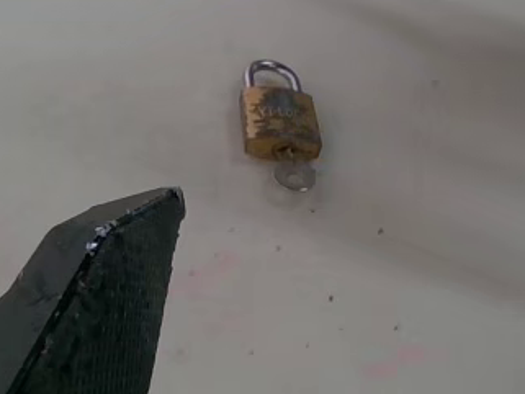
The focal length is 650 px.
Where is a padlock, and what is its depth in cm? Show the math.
Location: (282, 126)
Edge pixels: (243, 114), (313, 108)
Span in pixels = √((313 - 243)² + (114 - 108)²) = 70 px
Actual span ≈ 2.2 cm
Distance = focal length · actual span / span in pixels = 650 · 2.2 / 70 = 20.4 cm
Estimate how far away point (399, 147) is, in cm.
20.6
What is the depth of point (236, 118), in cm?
19.7
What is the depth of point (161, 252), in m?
0.092
